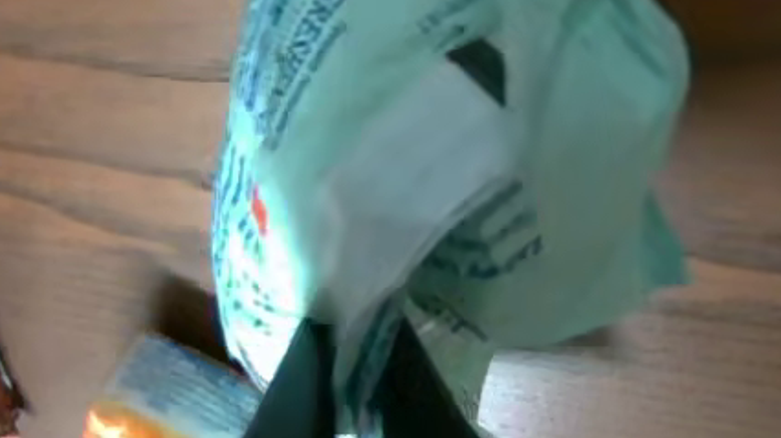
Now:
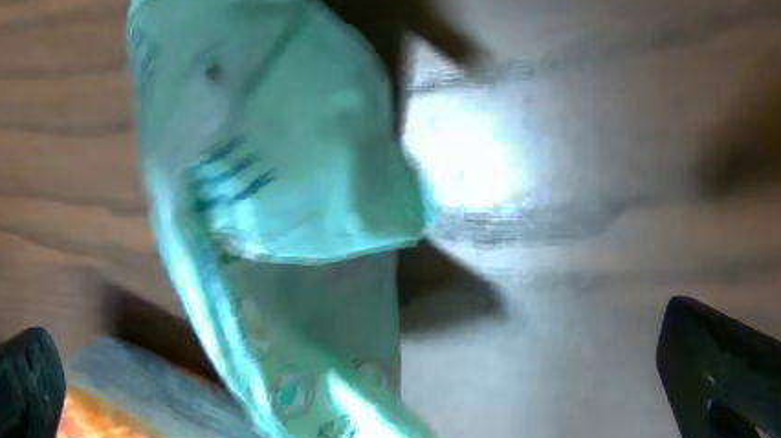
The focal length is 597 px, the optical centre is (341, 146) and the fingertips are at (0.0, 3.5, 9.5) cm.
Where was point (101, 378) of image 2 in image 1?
[161, 397]
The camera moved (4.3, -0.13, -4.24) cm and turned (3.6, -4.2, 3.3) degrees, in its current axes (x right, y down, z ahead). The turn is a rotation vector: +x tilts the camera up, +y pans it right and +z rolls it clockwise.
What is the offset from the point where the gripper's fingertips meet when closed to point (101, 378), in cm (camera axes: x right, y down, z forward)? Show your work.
Same point in image 1: (161, 397)
Lens distortion: small
With the camera's turn undone = (161, 397) rotated by (-3.6, 4.2, -3.3) degrees = (219, 446)
Disparity in x = 219 - 101 = 118 px
Pixels from centre = 219 - 341 = -122 px
Depth = (focal length * move right - pixels from centre * move ahead) / disparity = (597 * 4.3 - (-122) * (-4.24)) / 118 = (2567.1 - 517.28) / 118 = 2049.82 / 118 = 17.4 cm
Right of the camera = (x - centre x) * depth / focal length = (101 - 341) * 17.4 / 597 = -7.0 cm
Down from the camera = (y - centre y) * depth / focal length = (378 - 146) * 17.4 / 597 = 6.8 cm
From the fingertips = (right, down, depth) - fingertips = (-7.0, 6.8, 17.4) - (0.0, 3.5, 9.5) = (-7.0, 3.3, 7.9) cm
Between the fingers? no
